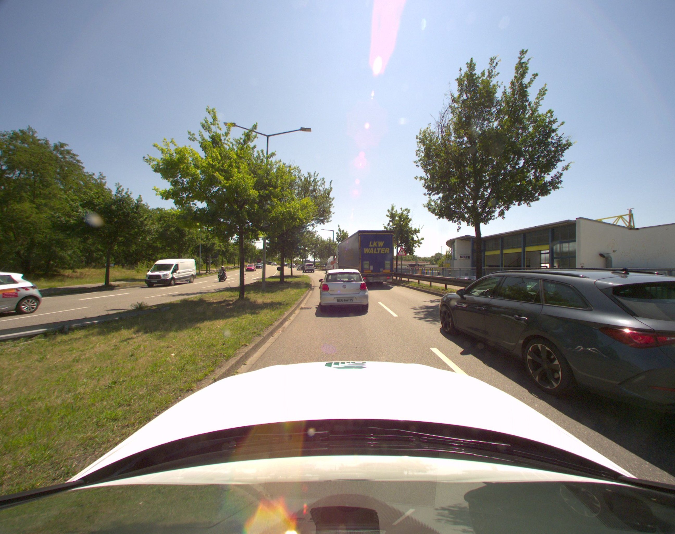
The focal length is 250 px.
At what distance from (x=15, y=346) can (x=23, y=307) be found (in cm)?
683

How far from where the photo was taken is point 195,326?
6.22m

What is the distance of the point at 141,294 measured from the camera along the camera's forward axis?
627 inches

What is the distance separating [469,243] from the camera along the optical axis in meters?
34.8

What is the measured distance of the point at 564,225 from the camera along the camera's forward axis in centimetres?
2228

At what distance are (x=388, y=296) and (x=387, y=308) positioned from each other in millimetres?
3222

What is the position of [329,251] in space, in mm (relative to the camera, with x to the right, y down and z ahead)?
(-2932, -3166, 56934)

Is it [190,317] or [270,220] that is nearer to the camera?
[190,317]

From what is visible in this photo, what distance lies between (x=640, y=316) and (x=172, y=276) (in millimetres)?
27373

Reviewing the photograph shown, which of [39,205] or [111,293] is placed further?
[39,205]

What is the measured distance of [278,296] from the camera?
11897 millimetres

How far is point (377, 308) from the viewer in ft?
30.1

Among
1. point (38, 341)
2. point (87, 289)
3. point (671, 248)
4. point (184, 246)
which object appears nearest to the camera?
point (38, 341)

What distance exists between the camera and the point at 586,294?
2697 mm

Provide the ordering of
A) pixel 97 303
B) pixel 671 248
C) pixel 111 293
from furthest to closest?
pixel 671 248, pixel 111 293, pixel 97 303

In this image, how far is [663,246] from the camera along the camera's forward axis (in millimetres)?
21742

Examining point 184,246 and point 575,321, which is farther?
point 184,246

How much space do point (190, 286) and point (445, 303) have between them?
2313 cm

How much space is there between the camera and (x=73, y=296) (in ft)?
52.3

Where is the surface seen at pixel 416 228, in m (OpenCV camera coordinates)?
(6.66, -3.27, 22.61)

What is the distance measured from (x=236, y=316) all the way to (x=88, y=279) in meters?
29.2

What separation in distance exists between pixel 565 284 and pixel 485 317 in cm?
140

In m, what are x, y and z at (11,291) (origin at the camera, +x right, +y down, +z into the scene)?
(-11.41, 0.87, 8.70)
